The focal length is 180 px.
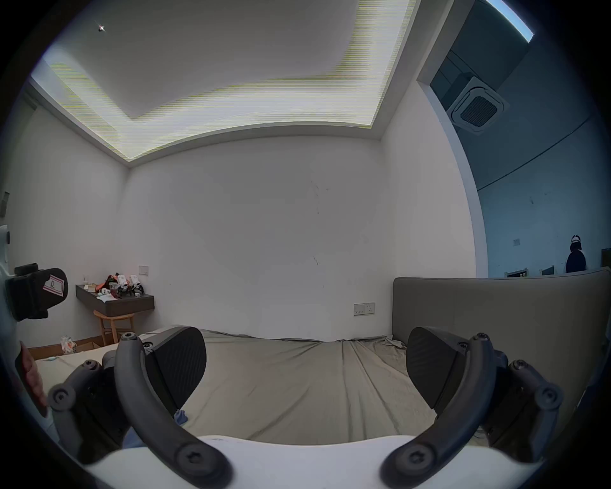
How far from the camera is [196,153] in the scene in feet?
5.262

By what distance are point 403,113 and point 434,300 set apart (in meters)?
1.397

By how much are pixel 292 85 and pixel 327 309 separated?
1.891 metres

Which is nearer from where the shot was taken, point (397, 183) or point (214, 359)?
point (214, 359)

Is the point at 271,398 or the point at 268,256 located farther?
the point at 268,256

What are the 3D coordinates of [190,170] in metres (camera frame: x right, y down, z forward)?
(-1.224, -0.796, 1.576)

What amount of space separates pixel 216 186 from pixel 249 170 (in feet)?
1.166

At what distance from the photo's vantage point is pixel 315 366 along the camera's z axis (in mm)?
912

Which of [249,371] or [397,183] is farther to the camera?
[397,183]

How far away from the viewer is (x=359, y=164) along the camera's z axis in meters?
1.564

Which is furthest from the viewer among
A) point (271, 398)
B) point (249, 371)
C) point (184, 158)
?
point (184, 158)

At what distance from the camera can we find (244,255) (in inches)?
57.20

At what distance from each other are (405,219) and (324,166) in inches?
33.40

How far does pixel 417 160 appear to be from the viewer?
1.025 m

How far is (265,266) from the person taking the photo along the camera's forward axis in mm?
1439

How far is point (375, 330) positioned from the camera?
135.7 cm

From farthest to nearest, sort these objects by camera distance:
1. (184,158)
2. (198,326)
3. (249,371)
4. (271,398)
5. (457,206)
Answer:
(184,158), (198,326), (249,371), (457,206), (271,398)

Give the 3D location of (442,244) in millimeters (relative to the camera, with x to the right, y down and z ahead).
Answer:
(782, -1, 846)

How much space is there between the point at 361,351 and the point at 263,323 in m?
0.799

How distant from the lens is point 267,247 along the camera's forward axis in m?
1.461

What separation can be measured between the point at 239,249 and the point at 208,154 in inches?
43.92

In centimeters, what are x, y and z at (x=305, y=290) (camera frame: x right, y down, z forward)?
(0.3, 36.0, 141.2)

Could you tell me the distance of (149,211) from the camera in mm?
1514
